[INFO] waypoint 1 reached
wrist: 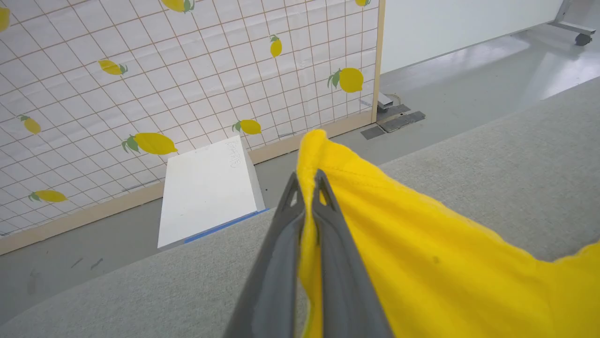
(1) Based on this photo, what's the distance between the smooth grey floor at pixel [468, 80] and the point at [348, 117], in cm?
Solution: 61.2 centimetres
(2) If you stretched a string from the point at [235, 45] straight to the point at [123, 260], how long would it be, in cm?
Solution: 66.5 centimetres
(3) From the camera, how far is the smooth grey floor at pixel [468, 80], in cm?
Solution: 96.3 centimetres
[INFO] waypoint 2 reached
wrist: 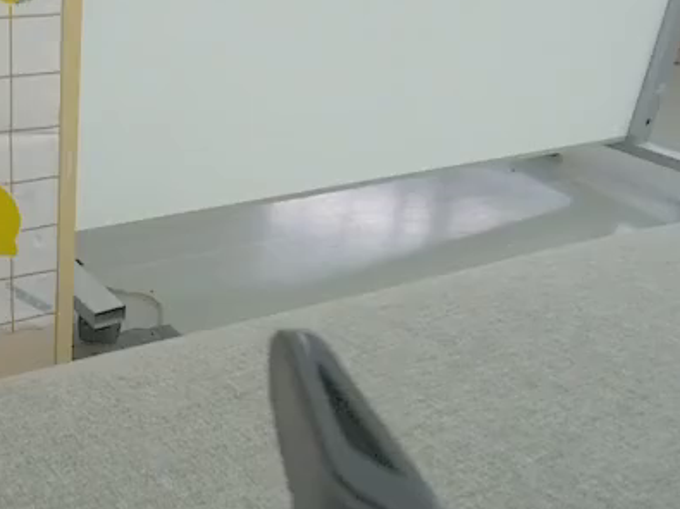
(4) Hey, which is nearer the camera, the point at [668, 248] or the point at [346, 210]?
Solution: the point at [668, 248]
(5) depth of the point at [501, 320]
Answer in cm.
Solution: 37.7 centimetres
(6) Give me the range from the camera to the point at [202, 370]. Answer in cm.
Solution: 30.2 centimetres
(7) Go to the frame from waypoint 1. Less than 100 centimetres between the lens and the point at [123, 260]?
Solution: yes
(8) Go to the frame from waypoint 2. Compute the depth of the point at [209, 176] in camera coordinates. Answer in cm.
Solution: 111.9 centimetres
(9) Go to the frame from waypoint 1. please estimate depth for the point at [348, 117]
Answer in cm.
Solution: 79.8 centimetres
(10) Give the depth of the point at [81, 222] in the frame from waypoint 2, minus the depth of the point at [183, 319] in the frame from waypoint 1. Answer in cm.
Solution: 83.5 centimetres
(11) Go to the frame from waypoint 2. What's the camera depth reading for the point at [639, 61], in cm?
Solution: 163.1 centimetres
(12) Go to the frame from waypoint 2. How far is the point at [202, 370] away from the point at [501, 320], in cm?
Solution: 13.4 centimetres
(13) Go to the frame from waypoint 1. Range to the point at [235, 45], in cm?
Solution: 53.4 centimetres
